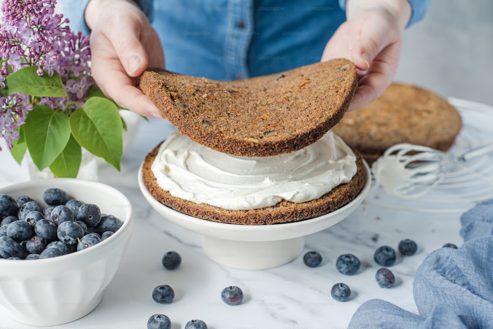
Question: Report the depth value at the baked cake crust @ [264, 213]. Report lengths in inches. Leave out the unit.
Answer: 22

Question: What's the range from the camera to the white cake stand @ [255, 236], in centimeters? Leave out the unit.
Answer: 57

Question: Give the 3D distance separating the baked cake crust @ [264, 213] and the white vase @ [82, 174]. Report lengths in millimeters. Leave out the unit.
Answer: 234

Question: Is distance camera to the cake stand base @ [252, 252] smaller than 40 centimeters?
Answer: no

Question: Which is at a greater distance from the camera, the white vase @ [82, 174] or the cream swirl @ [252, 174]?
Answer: white vase

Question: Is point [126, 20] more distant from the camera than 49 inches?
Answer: no

